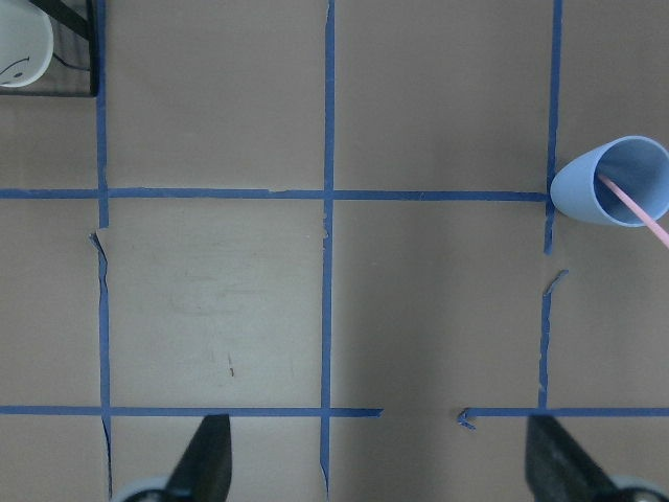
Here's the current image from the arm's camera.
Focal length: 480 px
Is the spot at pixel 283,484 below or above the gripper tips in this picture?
below

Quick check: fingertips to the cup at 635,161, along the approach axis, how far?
30.0 cm

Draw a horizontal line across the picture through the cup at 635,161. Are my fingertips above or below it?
below

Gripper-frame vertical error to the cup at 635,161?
11.1 cm up

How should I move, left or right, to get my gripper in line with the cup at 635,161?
right

